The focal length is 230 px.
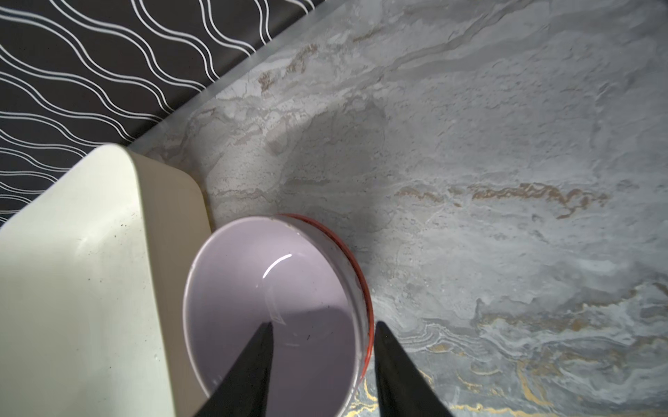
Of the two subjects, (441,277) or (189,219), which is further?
(189,219)

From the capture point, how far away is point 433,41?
19.2 cm

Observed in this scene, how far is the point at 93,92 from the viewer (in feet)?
0.89

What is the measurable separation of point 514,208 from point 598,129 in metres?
0.07

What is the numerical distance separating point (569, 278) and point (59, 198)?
45.2cm

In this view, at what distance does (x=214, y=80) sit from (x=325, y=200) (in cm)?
22.4

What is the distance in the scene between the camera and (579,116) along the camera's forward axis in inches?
6.05

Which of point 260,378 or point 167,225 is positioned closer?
point 260,378

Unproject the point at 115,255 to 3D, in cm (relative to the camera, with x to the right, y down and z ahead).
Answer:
(-26.5, 6.4, 30.0)

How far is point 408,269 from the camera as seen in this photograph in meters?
0.18

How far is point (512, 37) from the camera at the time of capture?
0.17 meters

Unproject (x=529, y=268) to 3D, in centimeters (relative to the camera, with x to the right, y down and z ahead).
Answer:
(13.7, 4.1, 15.5)

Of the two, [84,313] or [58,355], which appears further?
[84,313]

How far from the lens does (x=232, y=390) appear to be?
0.06 metres

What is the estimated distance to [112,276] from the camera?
0.30m

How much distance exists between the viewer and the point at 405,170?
0.621 feet

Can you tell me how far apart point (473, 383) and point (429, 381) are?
2.8cm
